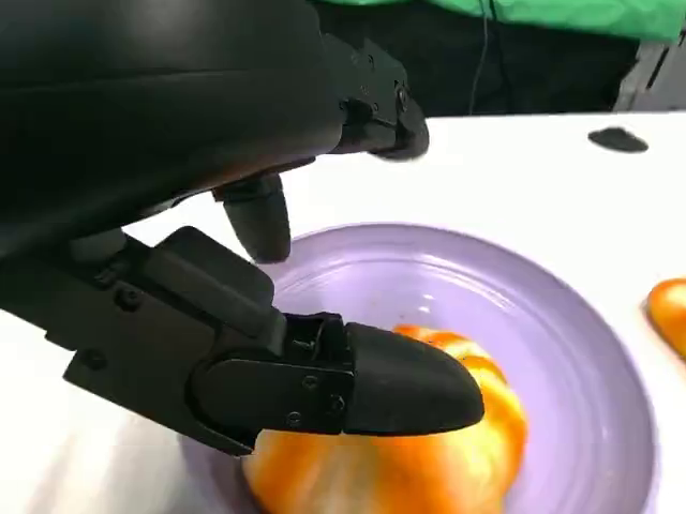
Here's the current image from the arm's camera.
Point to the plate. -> x=580, y=354
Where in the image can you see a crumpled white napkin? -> not in frame
